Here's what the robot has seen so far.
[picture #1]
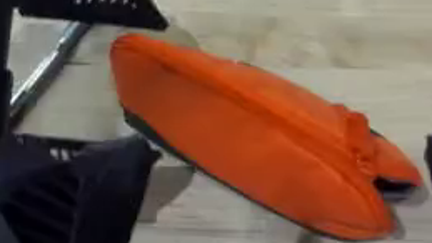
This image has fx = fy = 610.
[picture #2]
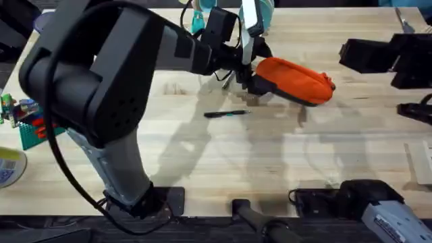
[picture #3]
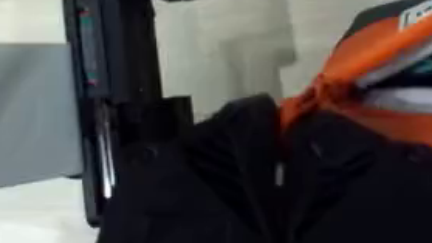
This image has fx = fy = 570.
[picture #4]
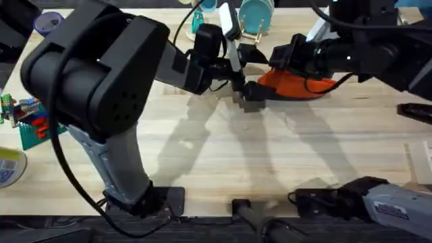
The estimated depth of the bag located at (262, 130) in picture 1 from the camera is 38cm.
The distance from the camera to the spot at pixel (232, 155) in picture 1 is 41cm.
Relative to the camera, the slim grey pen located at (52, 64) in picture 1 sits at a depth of 52cm.
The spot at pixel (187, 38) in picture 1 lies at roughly 51cm from the camera.
